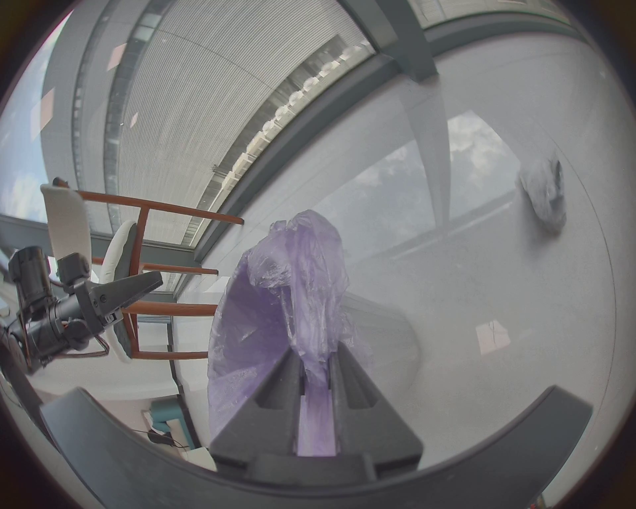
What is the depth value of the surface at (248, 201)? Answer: 66.2 centimeters.
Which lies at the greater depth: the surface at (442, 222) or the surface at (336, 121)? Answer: The surface at (336, 121).
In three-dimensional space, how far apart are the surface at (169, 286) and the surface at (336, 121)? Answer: 228.3 centimeters.
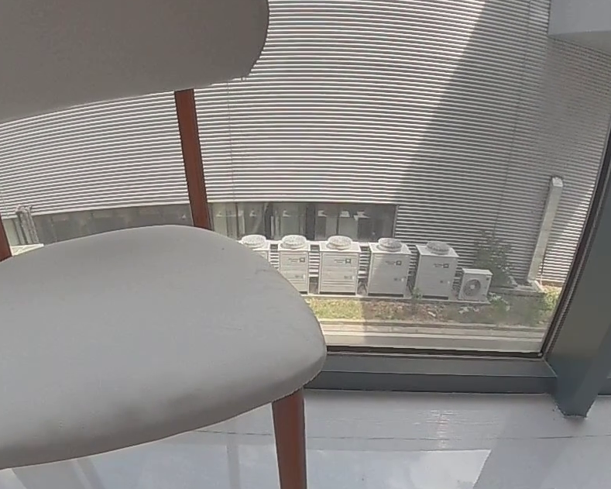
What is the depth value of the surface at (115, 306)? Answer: 31.7 centimeters.
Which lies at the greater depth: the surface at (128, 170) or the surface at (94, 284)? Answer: The surface at (128, 170).
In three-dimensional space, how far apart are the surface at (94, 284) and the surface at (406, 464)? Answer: 59.9 centimeters.
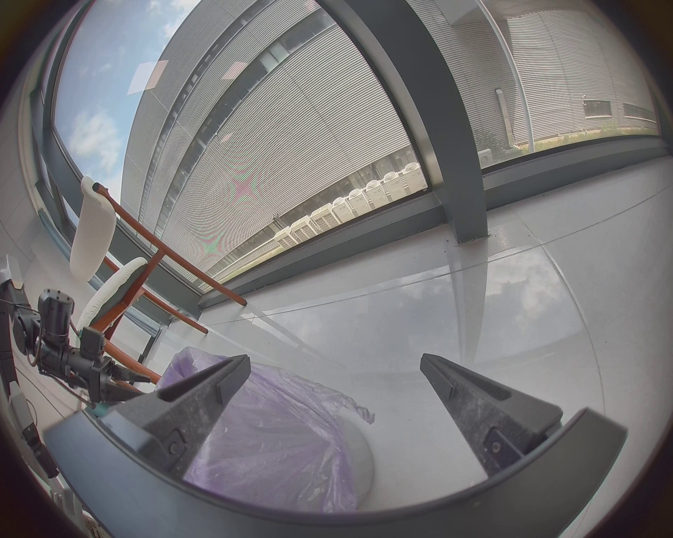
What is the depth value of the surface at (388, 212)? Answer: 42.4 centimeters.
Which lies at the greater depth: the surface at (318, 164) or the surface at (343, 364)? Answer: The surface at (318, 164).
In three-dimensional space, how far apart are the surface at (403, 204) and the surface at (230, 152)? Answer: 47.5 centimeters.
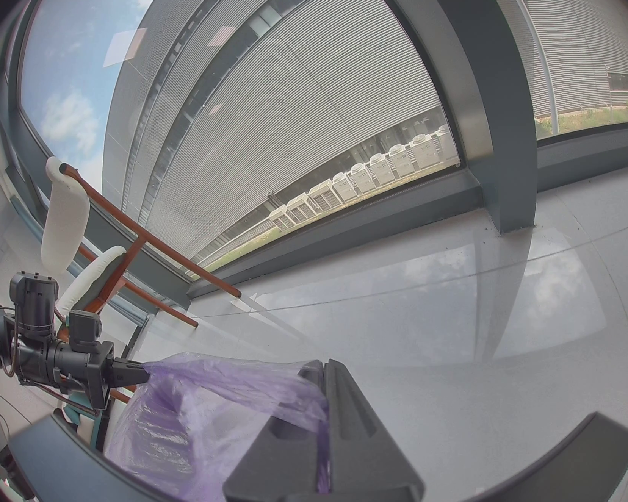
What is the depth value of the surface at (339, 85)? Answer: 28.6 centimeters.
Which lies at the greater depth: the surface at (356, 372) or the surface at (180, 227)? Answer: The surface at (180, 227).
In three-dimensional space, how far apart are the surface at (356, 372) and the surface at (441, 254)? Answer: 23.7 centimeters.
